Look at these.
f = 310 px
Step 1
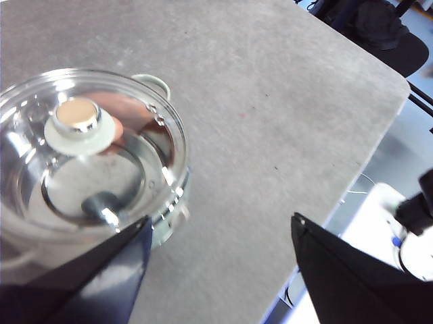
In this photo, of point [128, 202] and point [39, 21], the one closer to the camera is point [128, 202].
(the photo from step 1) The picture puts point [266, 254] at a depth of 47.9 cm.
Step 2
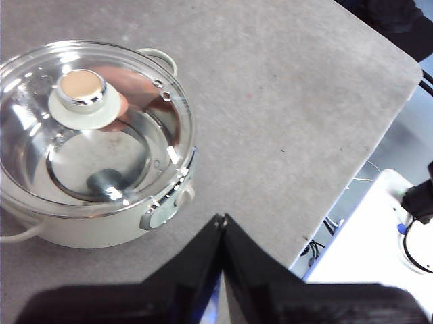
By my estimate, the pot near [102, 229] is 33.5 cm from the camera.
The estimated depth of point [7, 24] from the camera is 55.9 cm.
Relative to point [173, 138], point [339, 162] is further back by 14.3 cm.
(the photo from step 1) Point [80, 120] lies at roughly 30.9 cm from the camera.
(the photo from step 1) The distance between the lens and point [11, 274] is 39.5 cm.
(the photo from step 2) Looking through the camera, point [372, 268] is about 52.3 cm away.
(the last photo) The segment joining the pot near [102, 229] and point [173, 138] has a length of 15.6 cm.
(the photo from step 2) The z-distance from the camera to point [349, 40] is 76.1 cm.
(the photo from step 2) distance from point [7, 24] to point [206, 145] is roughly 43.0 cm
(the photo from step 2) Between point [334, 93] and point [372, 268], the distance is 35.5 cm.
